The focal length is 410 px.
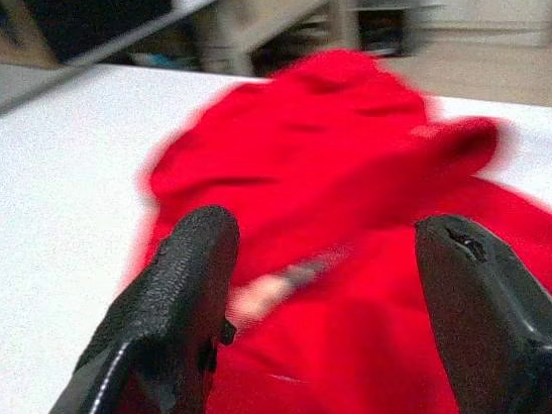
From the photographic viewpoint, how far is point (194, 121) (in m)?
0.375

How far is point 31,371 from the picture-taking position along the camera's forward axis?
8.46 inches

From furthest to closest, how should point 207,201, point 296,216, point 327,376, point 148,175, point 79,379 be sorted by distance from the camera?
1. point 148,175
2. point 207,201
3. point 296,216
4. point 327,376
5. point 79,379

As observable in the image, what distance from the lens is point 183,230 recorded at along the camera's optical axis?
0.272 ft

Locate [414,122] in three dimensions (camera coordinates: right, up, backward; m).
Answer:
(0.107, 0.066, -0.311)

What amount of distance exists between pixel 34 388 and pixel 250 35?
853 millimetres

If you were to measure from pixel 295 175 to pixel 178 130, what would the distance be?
199mm

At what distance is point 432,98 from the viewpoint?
0.349 meters

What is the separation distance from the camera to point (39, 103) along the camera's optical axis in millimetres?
547

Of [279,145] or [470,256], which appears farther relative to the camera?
[279,145]

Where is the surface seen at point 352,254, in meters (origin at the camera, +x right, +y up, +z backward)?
(0.037, -0.023, -0.194)

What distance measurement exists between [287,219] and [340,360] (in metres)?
0.073

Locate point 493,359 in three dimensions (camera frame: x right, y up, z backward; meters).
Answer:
(0.035, -0.024, -0.064)

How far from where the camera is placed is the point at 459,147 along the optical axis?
0.234 metres

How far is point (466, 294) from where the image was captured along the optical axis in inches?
2.86

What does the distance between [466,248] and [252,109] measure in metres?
0.290

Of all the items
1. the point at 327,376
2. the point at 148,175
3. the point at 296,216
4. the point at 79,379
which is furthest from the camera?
the point at 148,175

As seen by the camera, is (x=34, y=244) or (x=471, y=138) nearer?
(x=471, y=138)

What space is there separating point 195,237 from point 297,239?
4.69 inches

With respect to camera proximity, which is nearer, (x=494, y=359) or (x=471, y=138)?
(x=494, y=359)

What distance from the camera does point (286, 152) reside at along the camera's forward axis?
10.92 inches

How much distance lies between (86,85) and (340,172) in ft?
1.594

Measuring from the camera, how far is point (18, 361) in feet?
0.726
